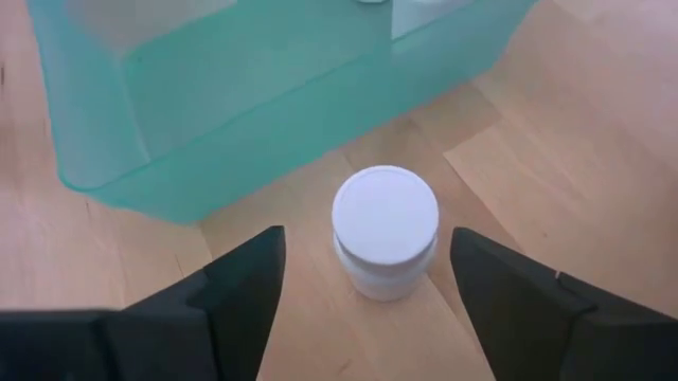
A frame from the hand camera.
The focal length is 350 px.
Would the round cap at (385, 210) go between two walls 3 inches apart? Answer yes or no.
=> yes
